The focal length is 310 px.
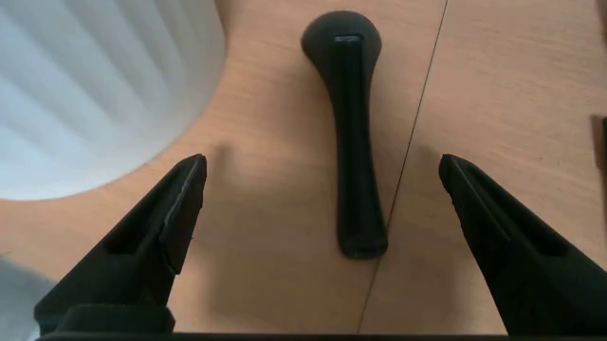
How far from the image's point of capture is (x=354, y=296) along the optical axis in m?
0.150

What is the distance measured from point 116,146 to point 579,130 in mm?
249

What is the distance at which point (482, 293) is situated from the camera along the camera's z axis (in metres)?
0.143

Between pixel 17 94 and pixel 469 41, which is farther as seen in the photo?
pixel 469 41

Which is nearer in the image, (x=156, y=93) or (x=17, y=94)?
(x=17, y=94)

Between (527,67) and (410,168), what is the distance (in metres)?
0.095

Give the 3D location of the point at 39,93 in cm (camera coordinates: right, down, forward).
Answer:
(-10.8, -3.2, 12.7)

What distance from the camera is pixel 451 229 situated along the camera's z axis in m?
0.155

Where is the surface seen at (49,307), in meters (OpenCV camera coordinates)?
(-0.051, 0.028, 0.063)

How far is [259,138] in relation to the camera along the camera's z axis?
0.589 ft

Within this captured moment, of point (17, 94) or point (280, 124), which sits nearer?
point (17, 94)

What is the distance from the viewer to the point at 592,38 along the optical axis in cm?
18.3

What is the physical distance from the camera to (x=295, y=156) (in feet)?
0.572

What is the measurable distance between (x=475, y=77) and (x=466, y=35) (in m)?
0.032

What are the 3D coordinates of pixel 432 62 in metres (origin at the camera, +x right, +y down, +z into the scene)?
(0.077, -0.063, 0.182)

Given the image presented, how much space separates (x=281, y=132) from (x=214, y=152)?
40 mm

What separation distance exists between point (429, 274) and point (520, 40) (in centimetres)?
15.2

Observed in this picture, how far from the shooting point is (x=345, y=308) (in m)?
0.148

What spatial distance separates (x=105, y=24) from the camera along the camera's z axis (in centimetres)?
13.0

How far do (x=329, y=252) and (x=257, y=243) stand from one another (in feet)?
0.123

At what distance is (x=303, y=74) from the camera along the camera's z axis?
0.625 feet
